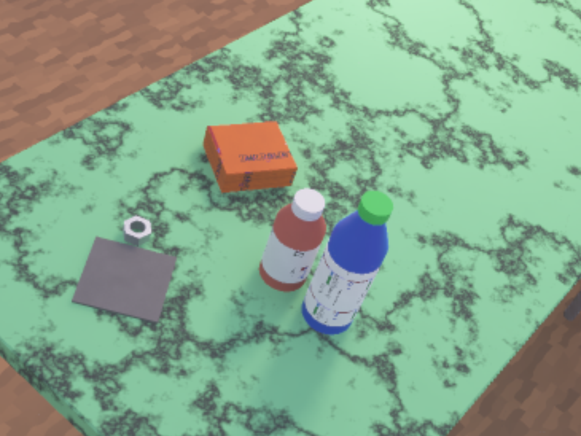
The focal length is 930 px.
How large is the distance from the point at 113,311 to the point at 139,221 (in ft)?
0.36

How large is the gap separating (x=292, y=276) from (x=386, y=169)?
0.788ft

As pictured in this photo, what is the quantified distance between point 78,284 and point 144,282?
0.203 feet

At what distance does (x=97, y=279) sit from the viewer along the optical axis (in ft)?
2.99

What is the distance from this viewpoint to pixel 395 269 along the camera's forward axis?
1.01 metres

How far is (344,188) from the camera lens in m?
1.08

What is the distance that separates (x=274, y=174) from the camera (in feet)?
3.38

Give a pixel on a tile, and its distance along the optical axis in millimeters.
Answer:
(124, 280), 917 millimeters

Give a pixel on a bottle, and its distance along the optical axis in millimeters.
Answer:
[349, 266], 854 millimeters

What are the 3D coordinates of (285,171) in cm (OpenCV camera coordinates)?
(-0.5, -5.2, 103.3)

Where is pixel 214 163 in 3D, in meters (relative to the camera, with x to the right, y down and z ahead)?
(-0.084, -0.061, 1.037)

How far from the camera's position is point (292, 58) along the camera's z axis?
1.21 m

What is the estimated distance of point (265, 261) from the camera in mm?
947

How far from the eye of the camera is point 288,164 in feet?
3.40

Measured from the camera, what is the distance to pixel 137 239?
94.4 cm

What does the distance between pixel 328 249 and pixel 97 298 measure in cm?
22.6

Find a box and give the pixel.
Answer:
(249, 156)
